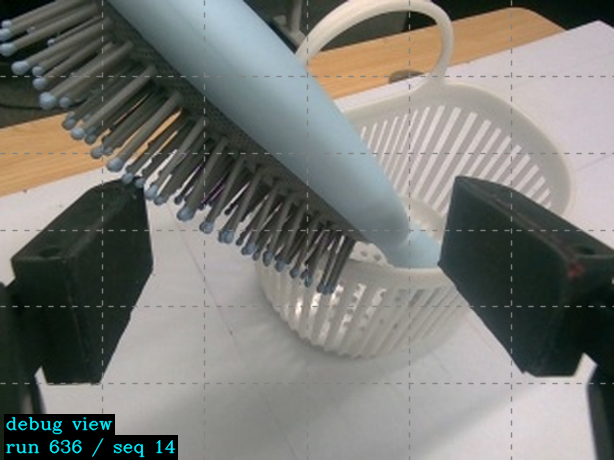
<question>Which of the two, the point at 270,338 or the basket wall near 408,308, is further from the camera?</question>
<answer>The point at 270,338.</answer>
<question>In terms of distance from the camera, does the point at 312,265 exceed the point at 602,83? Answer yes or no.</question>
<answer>No.</answer>
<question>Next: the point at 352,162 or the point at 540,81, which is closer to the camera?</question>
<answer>The point at 352,162.</answer>
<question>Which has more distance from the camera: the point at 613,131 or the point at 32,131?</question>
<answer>The point at 613,131.</answer>
